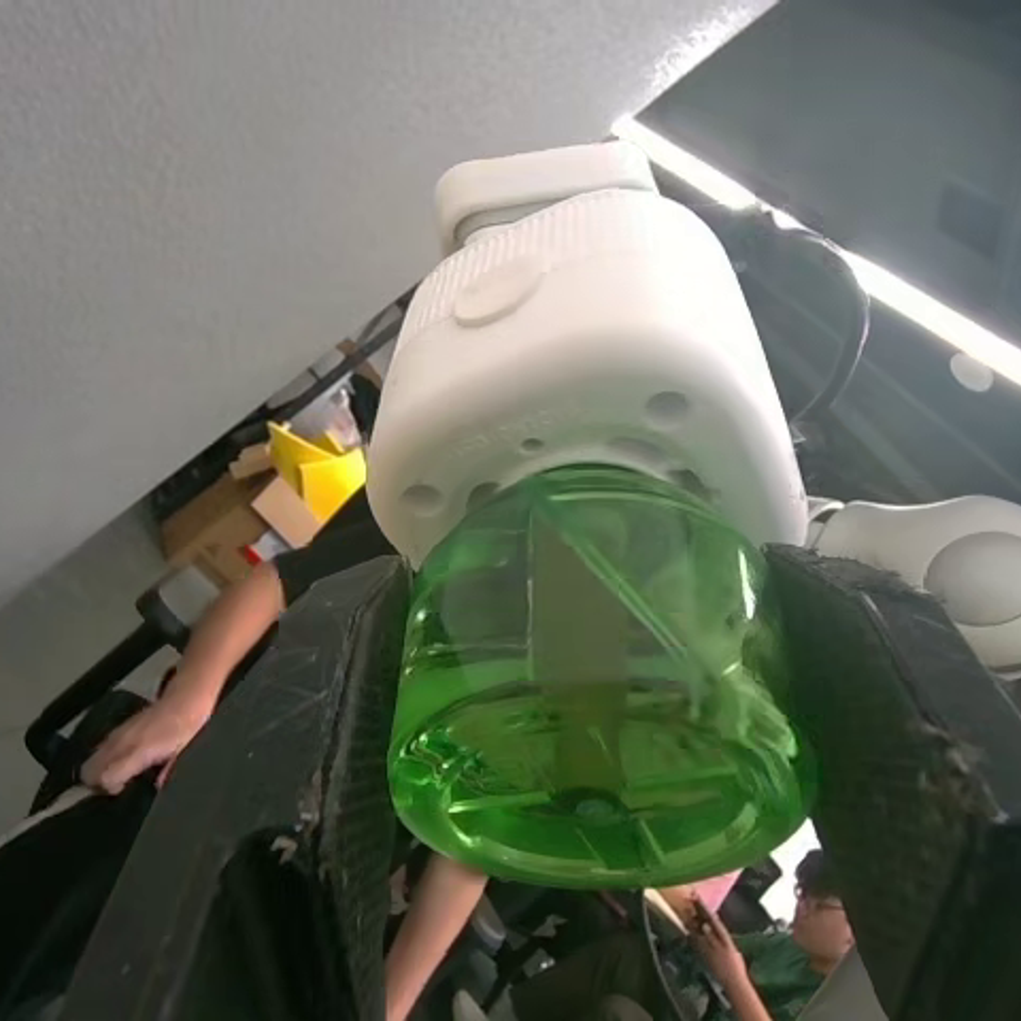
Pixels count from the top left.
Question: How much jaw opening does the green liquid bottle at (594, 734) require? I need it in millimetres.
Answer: Approx. 38 mm.

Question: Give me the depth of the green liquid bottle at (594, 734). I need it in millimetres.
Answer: Approx. 80 mm.

